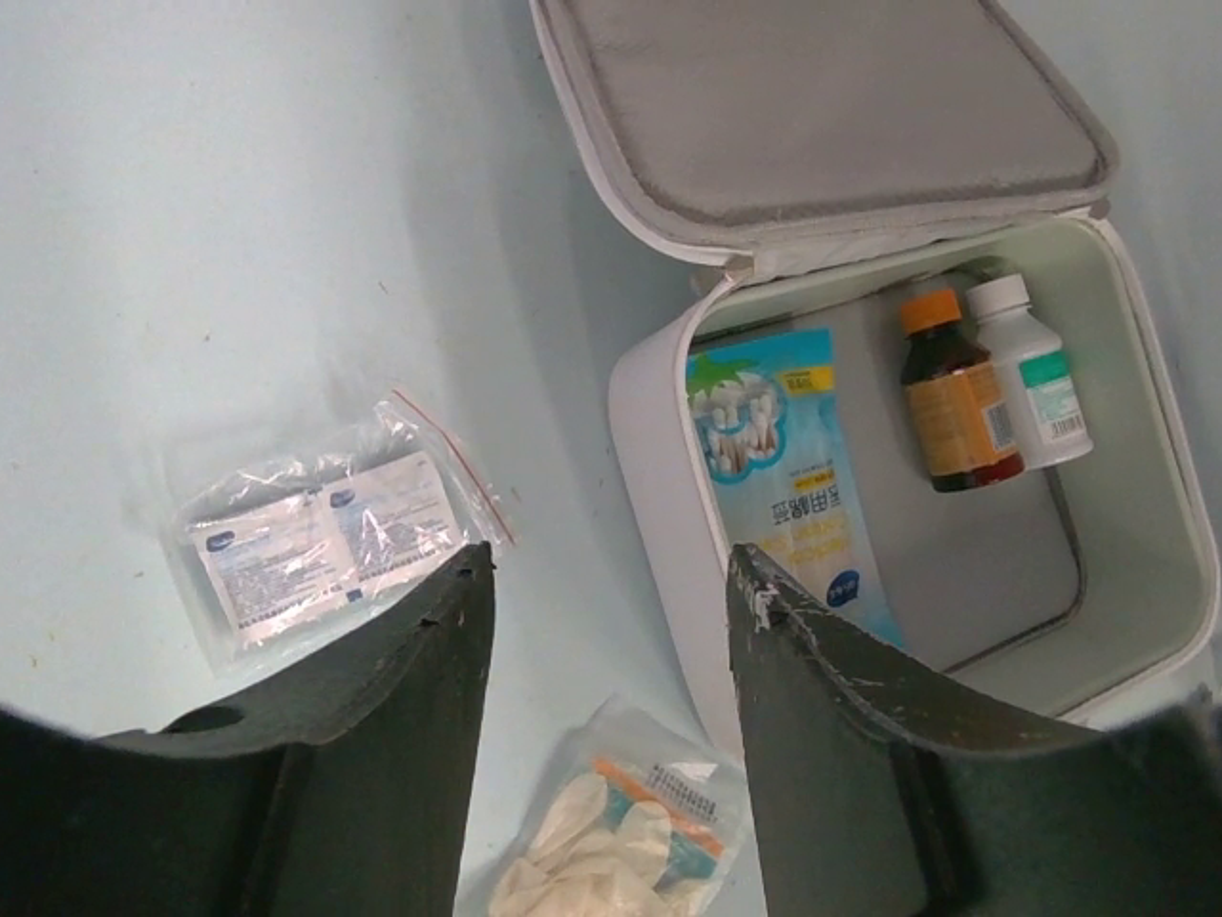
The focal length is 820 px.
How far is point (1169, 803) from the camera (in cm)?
3.5
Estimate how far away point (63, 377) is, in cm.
32.5
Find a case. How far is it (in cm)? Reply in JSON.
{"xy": [839, 148], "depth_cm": 34.9}
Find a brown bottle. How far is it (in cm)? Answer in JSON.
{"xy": [951, 383], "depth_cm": 40.2}
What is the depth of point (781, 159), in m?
0.339
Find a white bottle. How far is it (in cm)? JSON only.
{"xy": [1018, 339], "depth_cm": 41.9}
